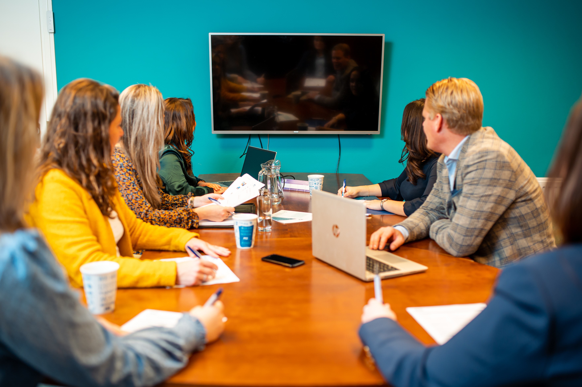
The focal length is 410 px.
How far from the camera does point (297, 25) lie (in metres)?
3.62

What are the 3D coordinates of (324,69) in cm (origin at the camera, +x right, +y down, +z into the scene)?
(30, -111, 364)

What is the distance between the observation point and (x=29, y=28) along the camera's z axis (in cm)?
354

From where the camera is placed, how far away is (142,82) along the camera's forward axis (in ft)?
12.1

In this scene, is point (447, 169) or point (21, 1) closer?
point (447, 169)

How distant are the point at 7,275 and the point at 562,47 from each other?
14.8 feet

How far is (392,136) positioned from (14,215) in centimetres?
357

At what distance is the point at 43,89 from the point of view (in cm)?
67

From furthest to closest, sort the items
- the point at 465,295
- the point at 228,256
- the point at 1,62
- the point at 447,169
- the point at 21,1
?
1. the point at 21,1
2. the point at 447,169
3. the point at 228,256
4. the point at 465,295
5. the point at 1,62

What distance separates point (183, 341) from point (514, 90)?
3985mm

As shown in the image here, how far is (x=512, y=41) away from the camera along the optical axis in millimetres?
3713

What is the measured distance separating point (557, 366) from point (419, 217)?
1099 millimetres

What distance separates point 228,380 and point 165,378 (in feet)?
0.37

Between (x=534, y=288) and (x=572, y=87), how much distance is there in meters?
4.17

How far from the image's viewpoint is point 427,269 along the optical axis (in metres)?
1.25

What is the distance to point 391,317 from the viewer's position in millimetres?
857

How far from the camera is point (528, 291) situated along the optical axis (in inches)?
21.9

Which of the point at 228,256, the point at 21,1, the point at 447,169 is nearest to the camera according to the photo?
the point at 228,256

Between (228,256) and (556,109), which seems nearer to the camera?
(228,256)

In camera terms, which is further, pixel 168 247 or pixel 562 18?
pixel 562 18

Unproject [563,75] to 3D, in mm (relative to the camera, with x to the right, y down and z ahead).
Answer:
(2525, -1097, 3791)

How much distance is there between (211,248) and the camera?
4.56 ft

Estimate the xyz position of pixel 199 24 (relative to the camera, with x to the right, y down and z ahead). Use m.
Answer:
(-0.80, -1.49, 3.59)
